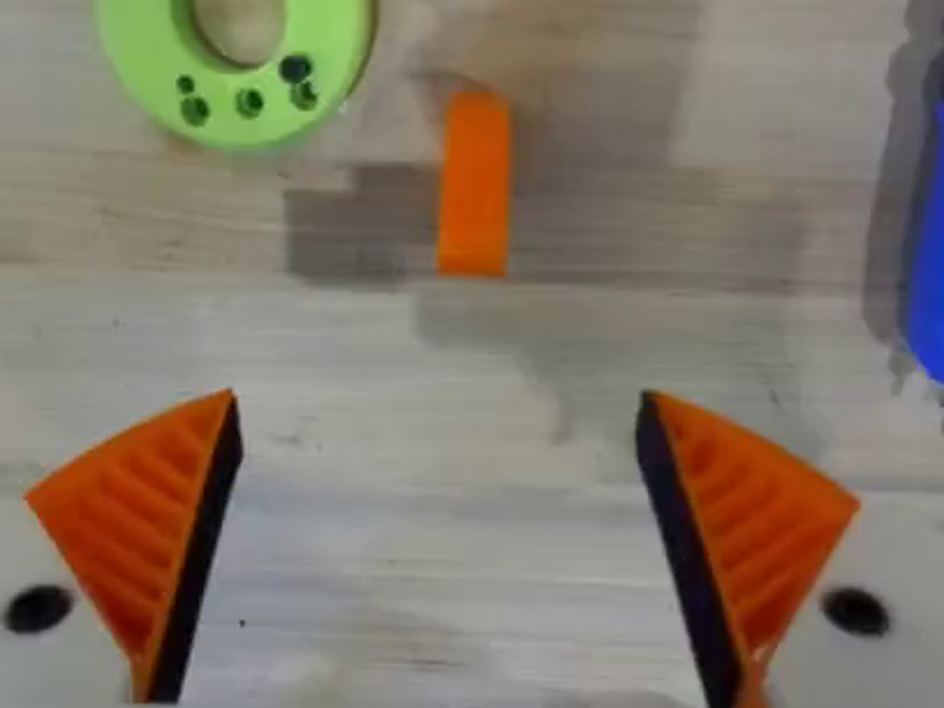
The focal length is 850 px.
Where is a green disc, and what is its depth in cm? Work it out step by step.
Pixel: (237, 107)
Opposite edges: (114, 64), (364, 64)
Size in the image = 364 − 114 = 250 px
Real size ≈ 8.3 cm
Distance = focal length × real size ÷ size in the image = 850 × 8.3 ÷ 250 = 28.2 cm
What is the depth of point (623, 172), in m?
0.31
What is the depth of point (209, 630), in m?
0.41
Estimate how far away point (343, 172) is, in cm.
31.3
